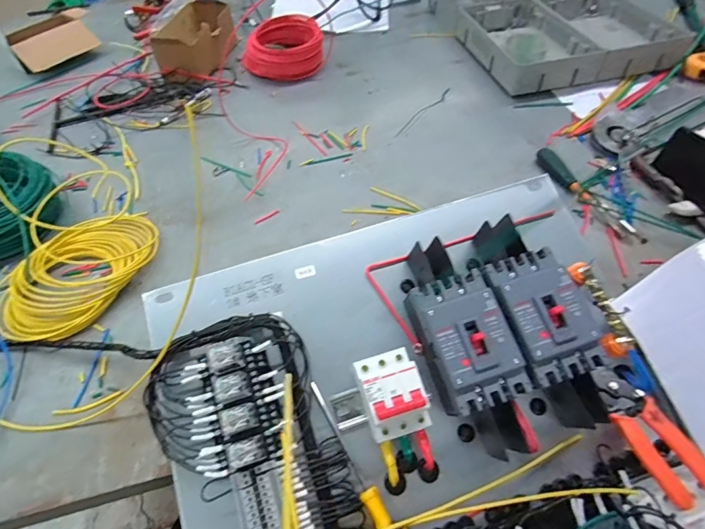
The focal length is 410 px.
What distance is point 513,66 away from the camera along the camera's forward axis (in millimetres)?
789

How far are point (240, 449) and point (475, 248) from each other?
0.342 meters

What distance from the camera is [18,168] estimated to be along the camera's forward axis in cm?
64.8

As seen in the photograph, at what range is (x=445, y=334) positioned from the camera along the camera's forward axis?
1.343 feet

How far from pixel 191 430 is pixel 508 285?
35.1cm

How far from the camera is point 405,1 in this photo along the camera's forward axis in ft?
3.705

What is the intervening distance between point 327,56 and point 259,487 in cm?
88.3

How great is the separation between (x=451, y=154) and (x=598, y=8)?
610mm

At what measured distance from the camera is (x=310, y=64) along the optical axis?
3.013ft

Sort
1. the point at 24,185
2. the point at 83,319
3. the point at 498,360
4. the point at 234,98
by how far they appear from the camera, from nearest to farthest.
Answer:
1. the point at 498,360
2. the point at 83,319
3. the point at 24,185
4. the point at 234,98

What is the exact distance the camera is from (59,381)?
486 mm

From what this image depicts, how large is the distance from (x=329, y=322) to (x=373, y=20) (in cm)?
89.2

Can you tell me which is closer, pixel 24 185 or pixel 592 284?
pixel 592 284

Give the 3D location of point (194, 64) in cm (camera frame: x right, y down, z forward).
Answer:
(-33.6, -42.7, 86.9)

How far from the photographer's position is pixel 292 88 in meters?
0.876

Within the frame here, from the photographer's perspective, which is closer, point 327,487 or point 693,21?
point 327,487

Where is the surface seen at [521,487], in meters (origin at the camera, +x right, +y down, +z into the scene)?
(0.173, 0.228, 0.431)

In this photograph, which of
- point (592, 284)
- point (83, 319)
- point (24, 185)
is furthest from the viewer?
point (24, 185)

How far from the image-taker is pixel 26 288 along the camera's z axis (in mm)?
529

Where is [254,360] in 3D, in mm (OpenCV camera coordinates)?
(-102, 100, 426)

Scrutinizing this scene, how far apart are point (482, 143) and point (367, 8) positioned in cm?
53.5

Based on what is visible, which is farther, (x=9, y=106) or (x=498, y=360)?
(x=9, y=106)

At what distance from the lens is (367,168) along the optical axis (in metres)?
0.716
